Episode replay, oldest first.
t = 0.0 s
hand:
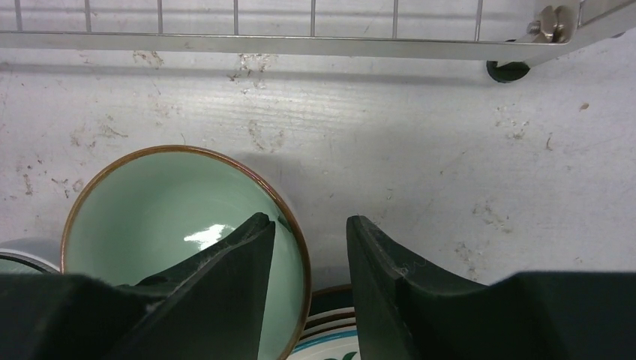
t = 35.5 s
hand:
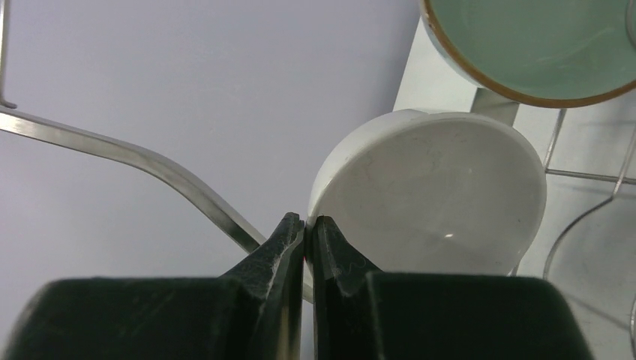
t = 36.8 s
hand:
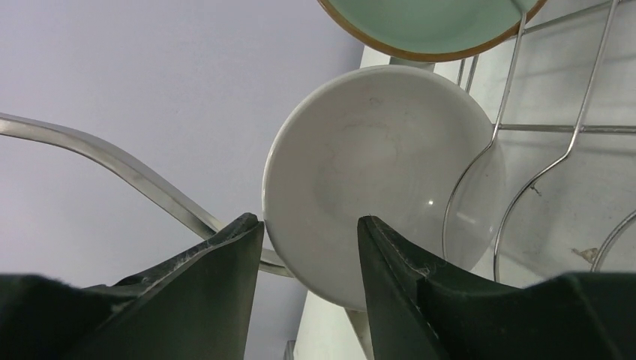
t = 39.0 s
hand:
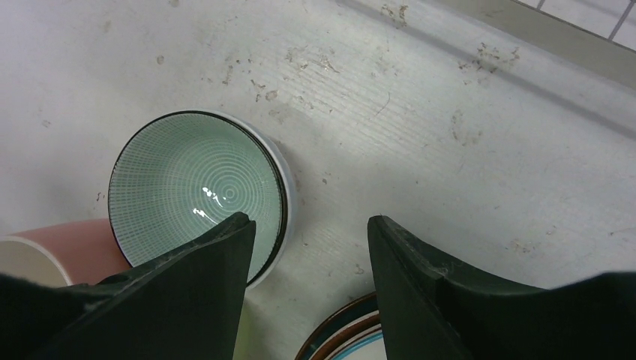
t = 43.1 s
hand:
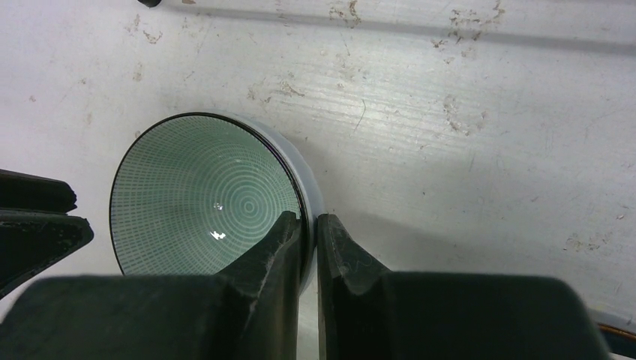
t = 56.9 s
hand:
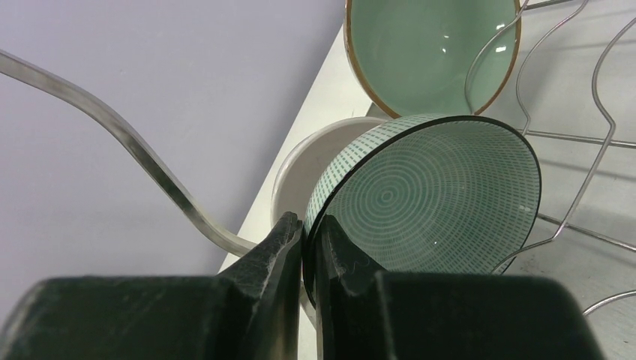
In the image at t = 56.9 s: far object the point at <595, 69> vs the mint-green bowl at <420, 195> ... point at <595, 69>
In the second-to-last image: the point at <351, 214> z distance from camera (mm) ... 203
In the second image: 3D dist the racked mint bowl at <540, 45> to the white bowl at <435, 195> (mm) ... 82
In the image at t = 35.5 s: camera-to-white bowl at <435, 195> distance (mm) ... 161
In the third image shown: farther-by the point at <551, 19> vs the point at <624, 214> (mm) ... 52
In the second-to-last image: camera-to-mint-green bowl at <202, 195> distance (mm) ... 192
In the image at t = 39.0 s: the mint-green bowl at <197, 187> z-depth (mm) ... 244
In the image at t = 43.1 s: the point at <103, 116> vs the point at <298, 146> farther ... point at <103, 116>
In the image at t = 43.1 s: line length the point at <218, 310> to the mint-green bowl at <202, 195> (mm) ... 167
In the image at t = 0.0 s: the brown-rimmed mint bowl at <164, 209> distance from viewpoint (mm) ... 169
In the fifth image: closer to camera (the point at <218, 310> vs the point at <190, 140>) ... point at <218, 310>
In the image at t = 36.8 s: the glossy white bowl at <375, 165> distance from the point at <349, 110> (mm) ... 34
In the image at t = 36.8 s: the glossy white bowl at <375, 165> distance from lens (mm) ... 161
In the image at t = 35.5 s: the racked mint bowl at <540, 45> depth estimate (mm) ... 145
